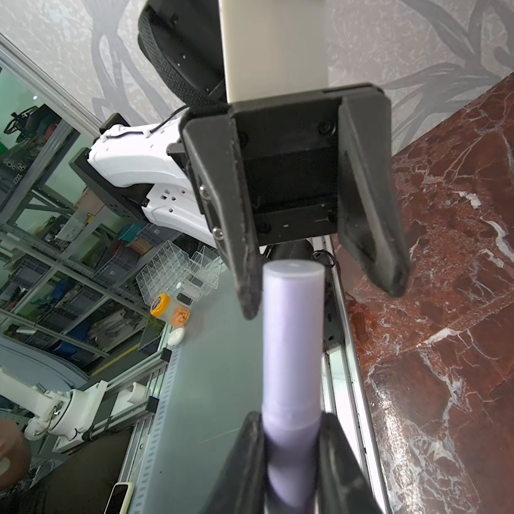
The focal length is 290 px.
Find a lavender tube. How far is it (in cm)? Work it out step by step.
Pixel: (294, 279)
Edge pixels: (263, 385), (320, 387)
Size in pixels = sqrt((320 - 263)^2 + (387 - 385)^2) = 57 px
Real size ≈ 1.5 cm
Distance from the camera = focal length * real size / size in pixels = 290 * 1.5 / 57 = 7.6 cm
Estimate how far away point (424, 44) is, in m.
0.56
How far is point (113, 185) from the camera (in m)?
0.38
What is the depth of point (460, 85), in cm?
59.9
